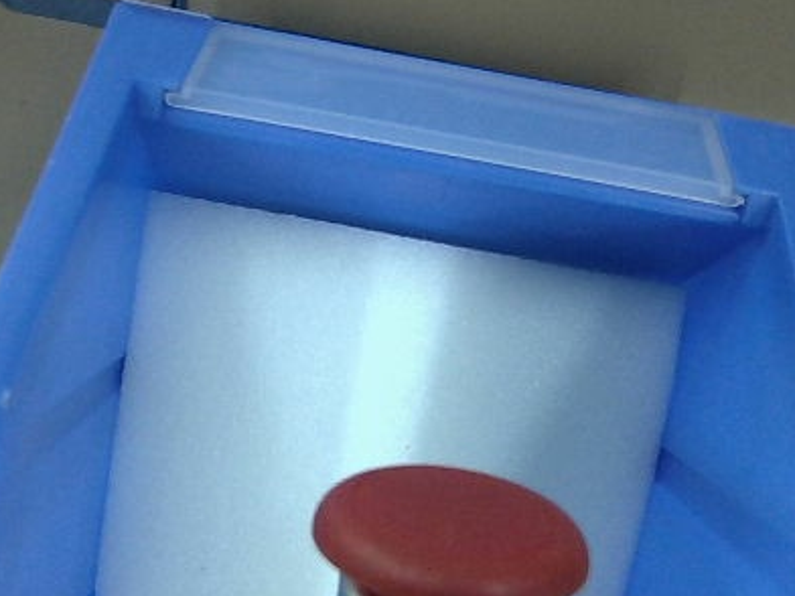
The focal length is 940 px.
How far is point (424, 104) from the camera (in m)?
0.270
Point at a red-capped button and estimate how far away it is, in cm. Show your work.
Position in the image: (457, 550)
Edge pixels: (321, 549), (585, 549)
Size in the image = 585 - 321 = 264 px
Real size ≈ 4.1 cm
Distance from the camera = focal length · real size / size in the image = 940 · 4.1 / 264 = 14.6 cm
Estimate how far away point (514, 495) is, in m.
0.156
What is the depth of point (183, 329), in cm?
31.3
